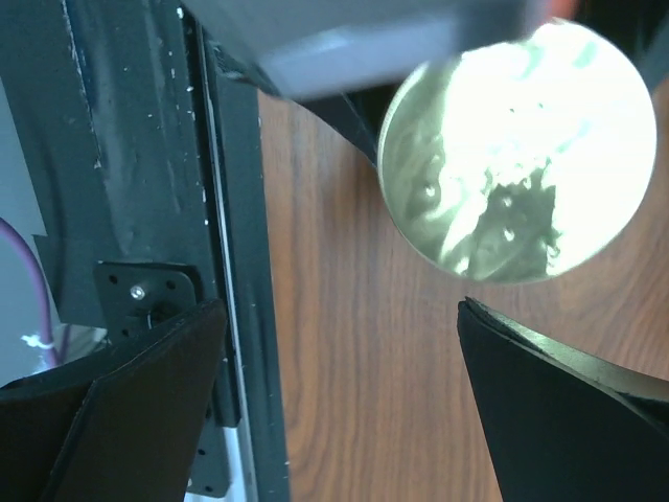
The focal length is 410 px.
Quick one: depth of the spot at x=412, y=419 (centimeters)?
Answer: Depth: 26.9 cm.
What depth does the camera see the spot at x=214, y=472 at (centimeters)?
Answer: About 31.6 cm.
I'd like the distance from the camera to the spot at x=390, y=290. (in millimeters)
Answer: Estimated at 236 mm.
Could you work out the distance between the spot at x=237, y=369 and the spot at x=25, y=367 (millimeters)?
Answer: Approximately 173 mm.
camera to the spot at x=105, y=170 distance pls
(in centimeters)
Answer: I'd estimate 23.6 cm.
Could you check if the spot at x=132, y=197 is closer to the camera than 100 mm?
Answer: no
